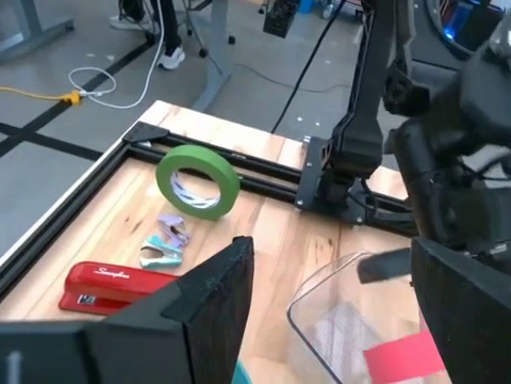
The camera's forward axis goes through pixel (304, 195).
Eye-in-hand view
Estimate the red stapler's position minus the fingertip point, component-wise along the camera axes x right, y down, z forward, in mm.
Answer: (-233, 82, 271)
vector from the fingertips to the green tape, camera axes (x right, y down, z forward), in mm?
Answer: (-167, -72, 360)
